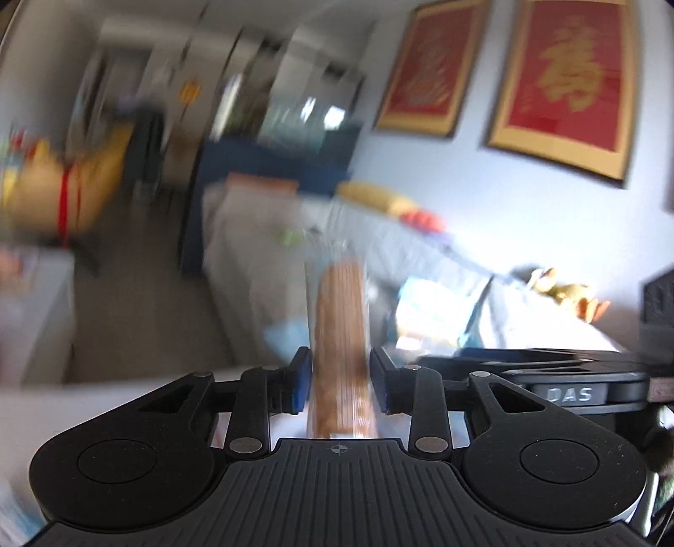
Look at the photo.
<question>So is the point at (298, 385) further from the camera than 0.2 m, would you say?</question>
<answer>no</answer>
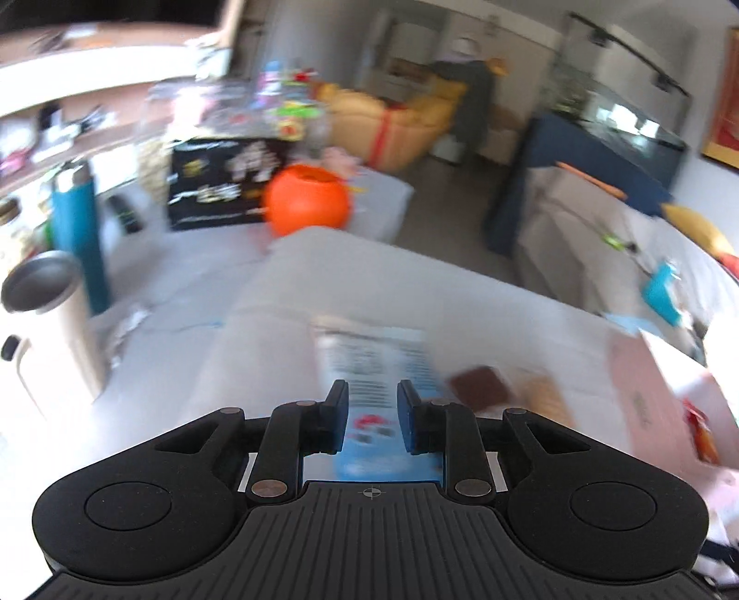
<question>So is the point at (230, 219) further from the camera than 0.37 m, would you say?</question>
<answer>yes</answer>
